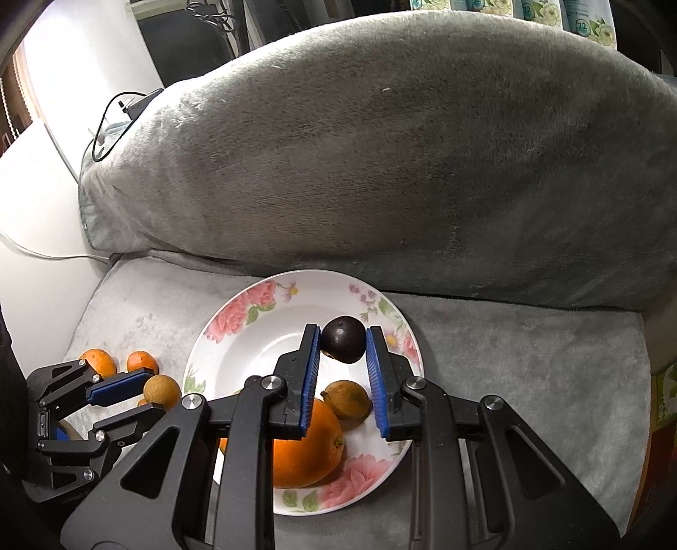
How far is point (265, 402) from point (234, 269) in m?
0.23

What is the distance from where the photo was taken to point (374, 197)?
14.3 cm

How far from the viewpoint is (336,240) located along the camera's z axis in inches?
7.09

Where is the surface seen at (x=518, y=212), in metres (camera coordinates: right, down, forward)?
(0.099, -0.030, 0.118)

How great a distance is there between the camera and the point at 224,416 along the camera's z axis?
0.07 m

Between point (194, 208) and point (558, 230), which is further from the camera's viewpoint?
point (194, 208)

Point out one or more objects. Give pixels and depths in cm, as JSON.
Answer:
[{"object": "white floral plate", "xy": [237, 339], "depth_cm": 19.9}, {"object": "dark purple round fruit", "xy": [344, 339], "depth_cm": 11.6}, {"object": "small yellow-brown fruit", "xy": [345, 398], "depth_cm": 14.0}, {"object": "large orange", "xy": [309, 449], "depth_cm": 10.1}, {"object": "big grey blanket-covered cushion", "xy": [423, 148], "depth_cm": 11.1}]

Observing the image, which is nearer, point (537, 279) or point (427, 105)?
point (427, 105)

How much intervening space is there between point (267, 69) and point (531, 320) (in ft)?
0.78

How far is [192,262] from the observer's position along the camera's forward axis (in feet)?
1.01

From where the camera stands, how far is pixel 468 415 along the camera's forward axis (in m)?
0.07

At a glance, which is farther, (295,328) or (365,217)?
(295,328)

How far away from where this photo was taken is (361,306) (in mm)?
182

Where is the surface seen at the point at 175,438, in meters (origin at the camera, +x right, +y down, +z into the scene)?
(-0.049, 0.051, 0.053)

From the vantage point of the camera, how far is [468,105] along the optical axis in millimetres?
88

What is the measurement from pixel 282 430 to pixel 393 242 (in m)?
0.13

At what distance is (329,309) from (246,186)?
10.7cm

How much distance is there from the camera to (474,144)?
100mm
